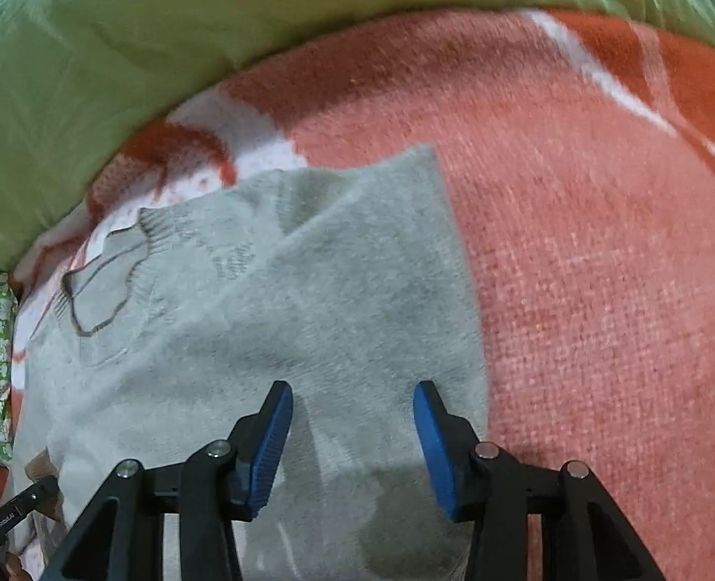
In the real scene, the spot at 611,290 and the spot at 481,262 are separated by 0.058 metres, point to point.
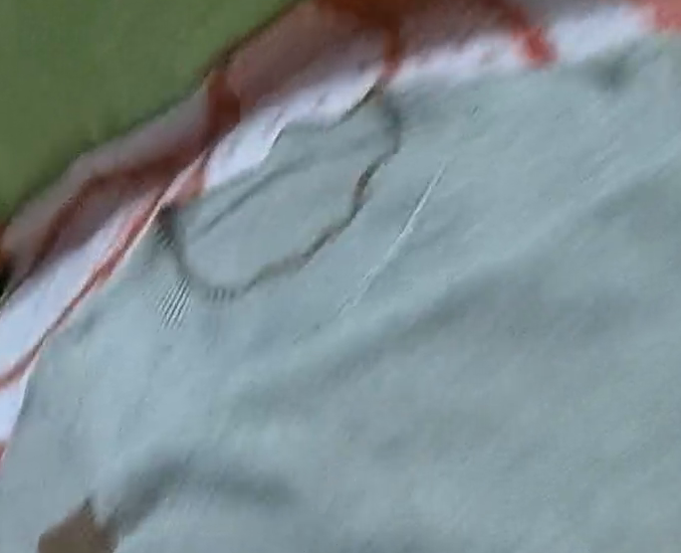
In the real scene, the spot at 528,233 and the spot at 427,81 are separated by 0.108 metres, point to point.
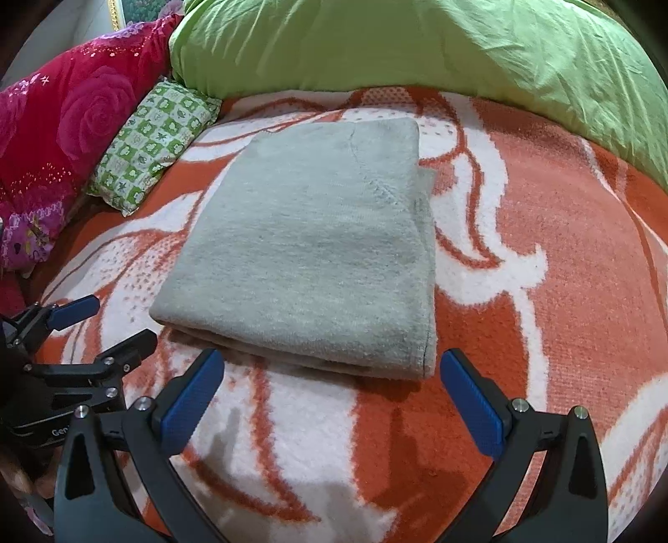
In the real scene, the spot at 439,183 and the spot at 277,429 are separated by 0.301 metres, point to point.
